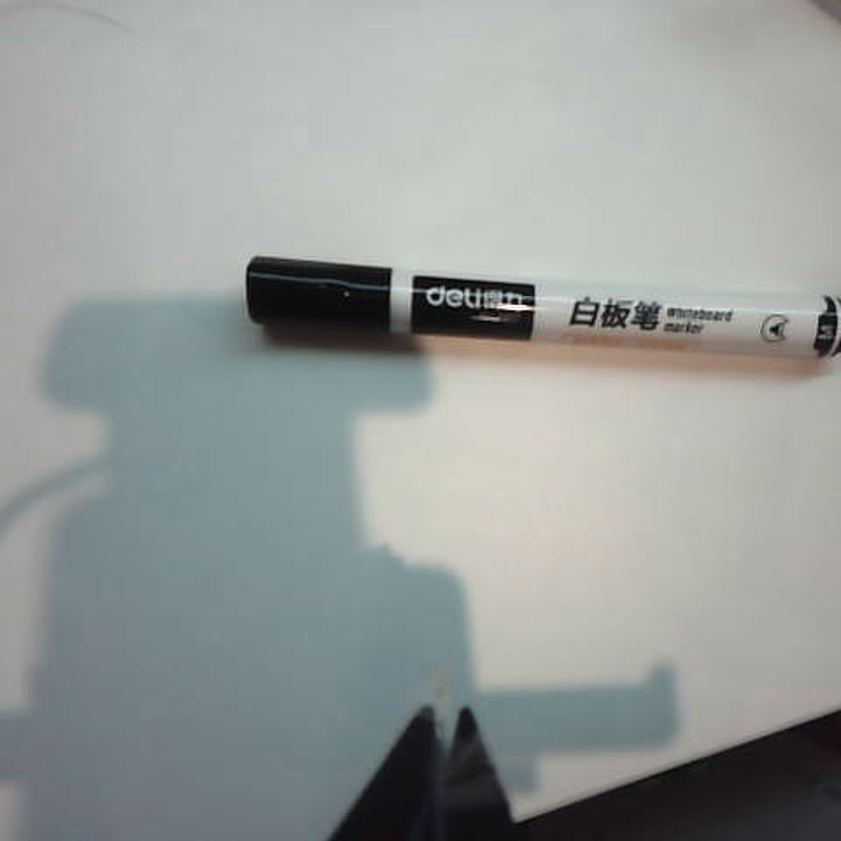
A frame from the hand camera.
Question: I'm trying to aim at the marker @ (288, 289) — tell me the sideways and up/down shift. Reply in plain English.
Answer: You'd go 4.2 centimetres to the left and 2.0 centimetres up.

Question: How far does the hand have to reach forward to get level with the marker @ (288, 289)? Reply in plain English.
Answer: Something like 10.1 centimetres.

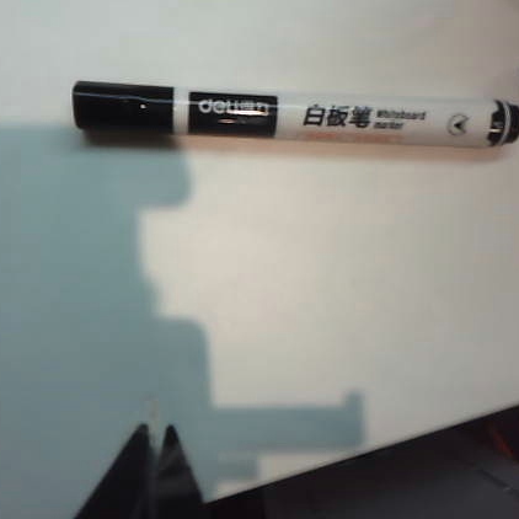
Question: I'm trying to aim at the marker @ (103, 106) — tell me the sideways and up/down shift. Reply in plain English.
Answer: You'd go 2.4 centimetres to the left and 2.8 centimetres up.

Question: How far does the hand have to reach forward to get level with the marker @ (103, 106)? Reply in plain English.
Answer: Something like 10.3 centimetres.

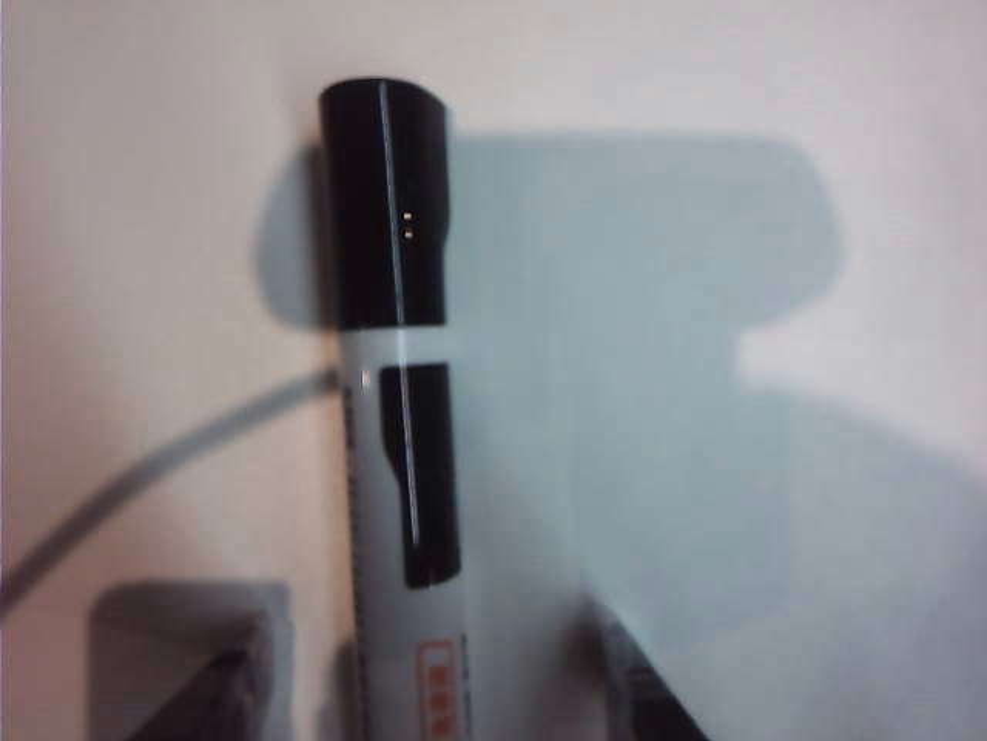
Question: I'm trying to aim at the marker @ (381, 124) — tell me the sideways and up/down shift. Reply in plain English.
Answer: You'd go 0.6 centimetres to the left and 6.2 centimetres up.

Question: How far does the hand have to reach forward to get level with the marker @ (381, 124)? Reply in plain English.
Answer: Something like 2.6 centimetres.

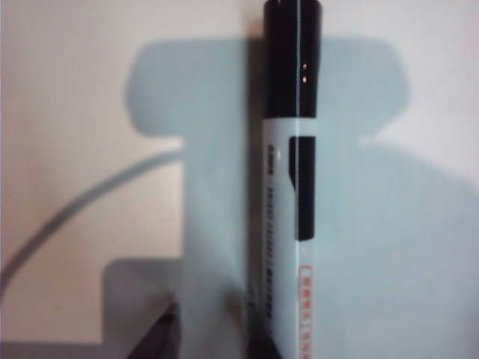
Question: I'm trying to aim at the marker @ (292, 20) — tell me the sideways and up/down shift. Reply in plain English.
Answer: You'd go 2.0 centimetres to the right and 7.1 centimetres up.

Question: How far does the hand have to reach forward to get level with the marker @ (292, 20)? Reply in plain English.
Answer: Something like 2.9 centimetres.

